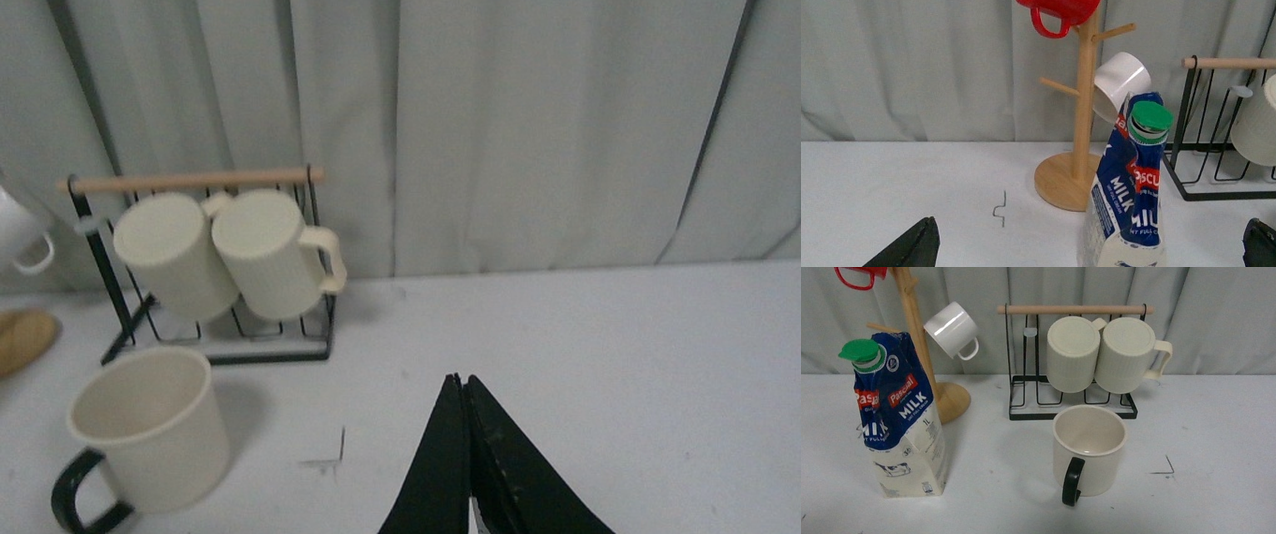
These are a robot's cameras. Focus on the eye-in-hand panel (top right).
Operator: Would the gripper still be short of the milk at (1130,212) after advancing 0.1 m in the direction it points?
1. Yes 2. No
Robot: 1
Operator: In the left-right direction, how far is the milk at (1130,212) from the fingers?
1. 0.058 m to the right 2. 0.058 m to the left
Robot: 1
